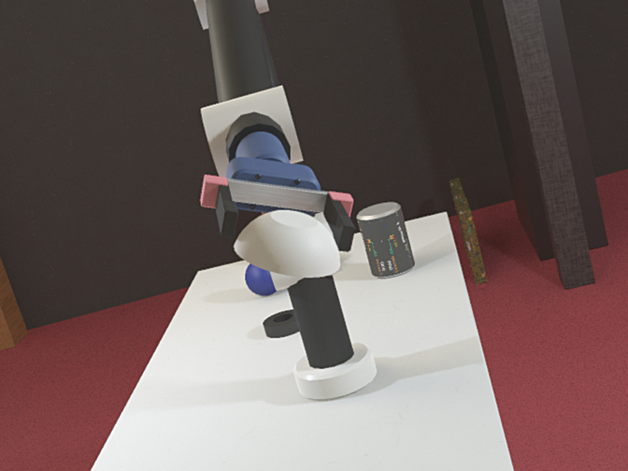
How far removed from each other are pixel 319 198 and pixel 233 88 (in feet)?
0.787

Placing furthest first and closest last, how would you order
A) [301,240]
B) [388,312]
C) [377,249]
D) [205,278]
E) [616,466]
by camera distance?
[616,466] → [205,278] → [377,249] → [388,312] → [301,240]

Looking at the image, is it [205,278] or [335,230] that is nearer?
[335,230]

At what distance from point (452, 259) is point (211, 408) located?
52.4 cm

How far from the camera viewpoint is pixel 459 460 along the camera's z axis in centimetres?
103.6

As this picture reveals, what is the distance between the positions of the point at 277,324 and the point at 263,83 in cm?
55.1

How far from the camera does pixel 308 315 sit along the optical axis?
1.247 metres

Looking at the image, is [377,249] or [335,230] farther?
[377,249]

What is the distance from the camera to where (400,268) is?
163.7 centimetres

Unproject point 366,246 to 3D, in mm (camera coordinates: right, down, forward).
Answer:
(87, 18, 1646)

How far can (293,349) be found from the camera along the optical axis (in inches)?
57.34

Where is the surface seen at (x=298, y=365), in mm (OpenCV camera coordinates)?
(-20, 169, 1297)

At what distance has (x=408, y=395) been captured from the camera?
1.210 m

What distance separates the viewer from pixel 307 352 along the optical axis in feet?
4.181

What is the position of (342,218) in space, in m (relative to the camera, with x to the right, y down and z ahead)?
(0.023, -0.014, 0.793)

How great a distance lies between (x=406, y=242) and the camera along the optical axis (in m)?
1.641

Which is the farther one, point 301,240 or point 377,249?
point 377,249

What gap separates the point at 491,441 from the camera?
1.055 m

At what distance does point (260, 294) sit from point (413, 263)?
0.880ft

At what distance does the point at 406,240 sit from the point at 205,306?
0.382 m

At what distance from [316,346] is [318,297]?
65 millimetres

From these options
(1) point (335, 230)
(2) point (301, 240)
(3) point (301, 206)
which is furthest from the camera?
(3) point (301, 206)

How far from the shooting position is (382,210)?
1.630m
